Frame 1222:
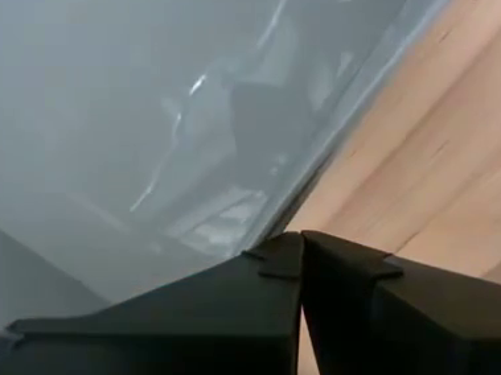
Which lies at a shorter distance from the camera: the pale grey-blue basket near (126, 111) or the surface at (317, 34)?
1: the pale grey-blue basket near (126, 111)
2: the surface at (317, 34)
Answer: 2
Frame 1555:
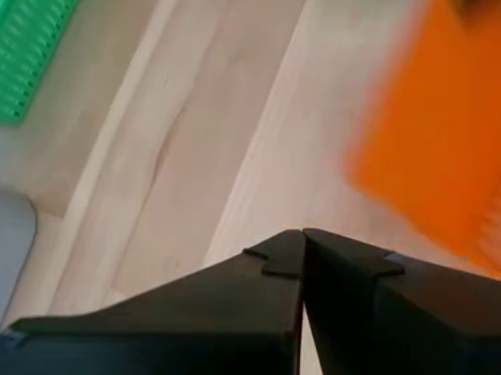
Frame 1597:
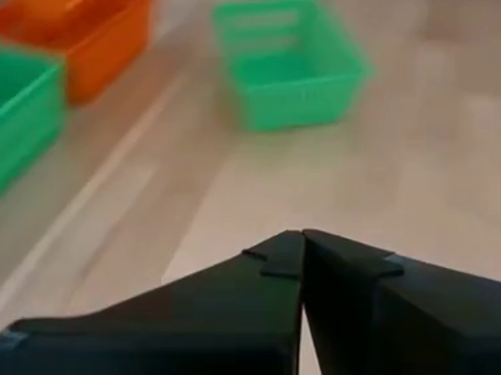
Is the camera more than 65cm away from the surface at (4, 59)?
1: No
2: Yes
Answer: 1
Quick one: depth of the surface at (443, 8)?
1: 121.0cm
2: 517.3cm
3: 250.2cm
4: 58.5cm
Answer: 4
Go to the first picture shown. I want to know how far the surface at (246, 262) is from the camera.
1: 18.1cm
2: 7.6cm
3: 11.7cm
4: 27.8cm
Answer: 2
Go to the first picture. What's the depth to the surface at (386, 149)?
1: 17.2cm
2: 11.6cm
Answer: 1
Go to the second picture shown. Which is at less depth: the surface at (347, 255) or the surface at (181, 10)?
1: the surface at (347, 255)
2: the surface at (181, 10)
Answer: 1
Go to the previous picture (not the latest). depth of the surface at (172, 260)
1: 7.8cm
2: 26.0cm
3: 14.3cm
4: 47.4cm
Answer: 2
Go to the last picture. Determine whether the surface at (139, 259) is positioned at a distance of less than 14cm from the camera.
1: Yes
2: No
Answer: 2
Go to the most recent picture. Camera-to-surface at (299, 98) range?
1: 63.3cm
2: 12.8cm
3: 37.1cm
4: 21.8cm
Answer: 3
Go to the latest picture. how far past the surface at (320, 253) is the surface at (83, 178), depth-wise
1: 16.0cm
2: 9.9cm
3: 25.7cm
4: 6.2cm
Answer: 3
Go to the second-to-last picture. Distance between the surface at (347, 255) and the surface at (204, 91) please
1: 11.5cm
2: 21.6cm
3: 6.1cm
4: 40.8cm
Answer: 2
